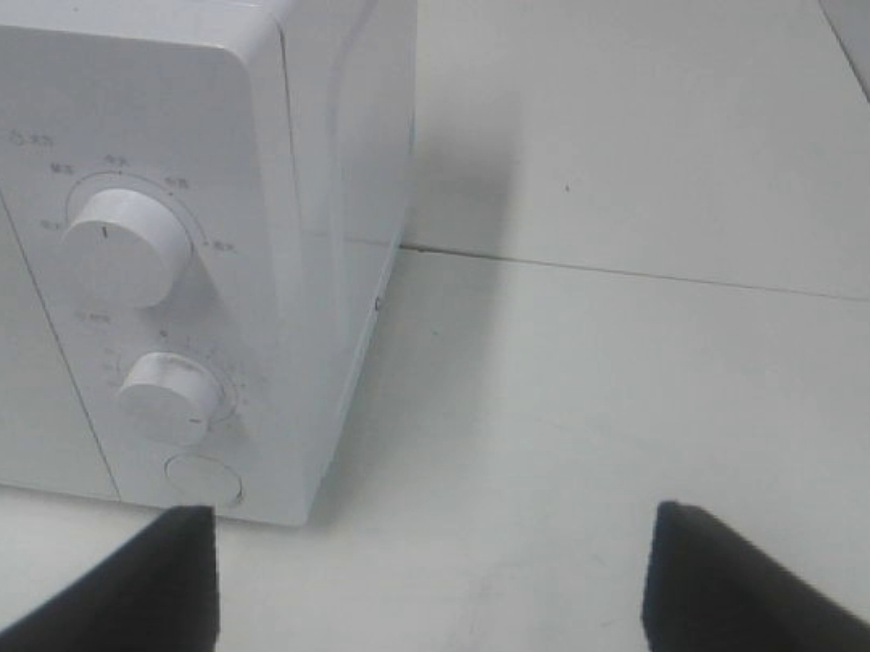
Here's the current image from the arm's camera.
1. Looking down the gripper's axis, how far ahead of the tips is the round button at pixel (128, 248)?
6.4 inches
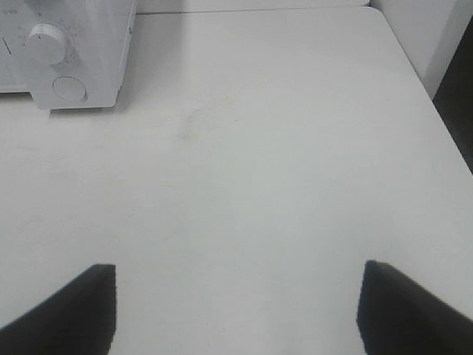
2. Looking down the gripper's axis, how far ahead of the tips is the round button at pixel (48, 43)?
13.6 inches
